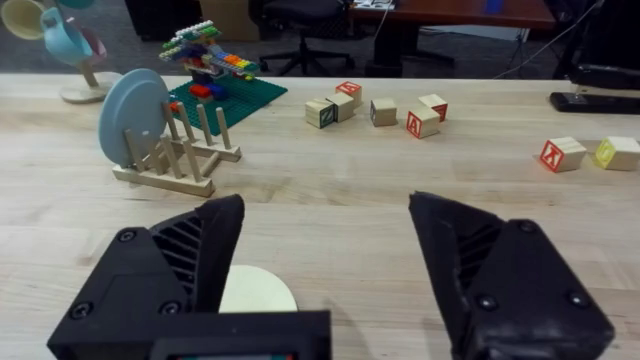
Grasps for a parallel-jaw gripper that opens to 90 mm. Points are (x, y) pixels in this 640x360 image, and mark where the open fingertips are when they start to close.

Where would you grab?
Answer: [[542, 144], [578, 178]]

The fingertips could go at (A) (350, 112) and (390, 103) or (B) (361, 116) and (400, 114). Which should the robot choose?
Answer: B

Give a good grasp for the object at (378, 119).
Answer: [[361, 123], [401, 113]]

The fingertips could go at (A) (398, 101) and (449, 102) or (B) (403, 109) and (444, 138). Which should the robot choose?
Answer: B

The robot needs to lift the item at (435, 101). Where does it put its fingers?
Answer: [[404, 114], [450, 129]]

